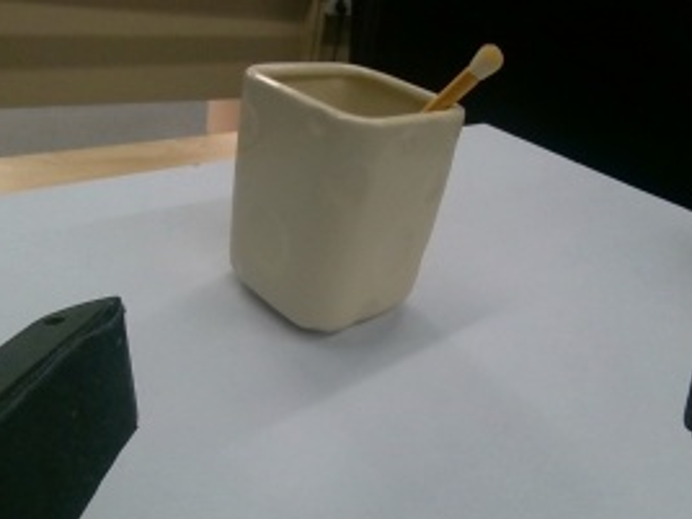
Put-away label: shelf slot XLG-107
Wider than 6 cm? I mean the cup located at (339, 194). yes
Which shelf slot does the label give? XLG-107
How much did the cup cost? The photo can't tell me that.
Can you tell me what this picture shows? A cream-coloured, squarish cup holding a thin orange-yellow stick with a pale tip stands on a white surface, with dark gripper parts at the edges.
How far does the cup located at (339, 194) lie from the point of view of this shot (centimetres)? around 22.8 cm
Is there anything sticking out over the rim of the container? Yes, a thin orange-yellow stick with a pale rounded tip is poking out.
